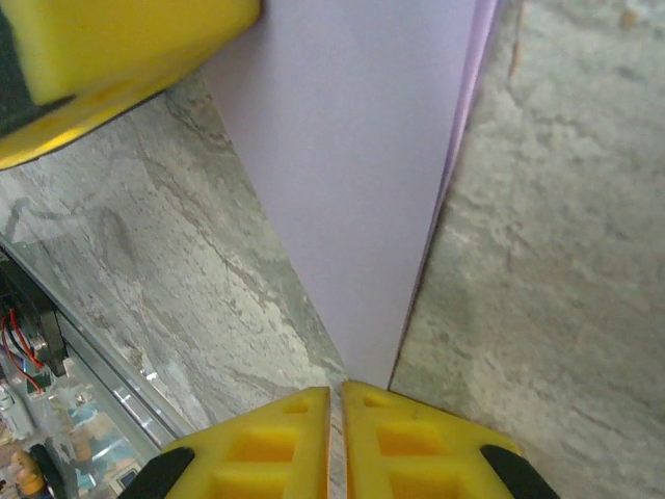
Looking through the camera, the point at [219, 466] is about 59 mm away.
Measured in 3D, the distance from the point at [511, 345] to the point at [640, 432] is 19 mm.
Between the point at [455, 377] and the point at [79, 403], the more distant from the lens is the point at [79, 403].
Between the point at [96, 195] and the point at [640, 432], the lens is nearest to the point at [640, 432].
Of the two, the point at [147, 437] and the point at [511, 345], the one nearest the camera is the point at [511, 345].
The distance of the point at [219, 466] from the point at [455, 377] is about 42 mm.
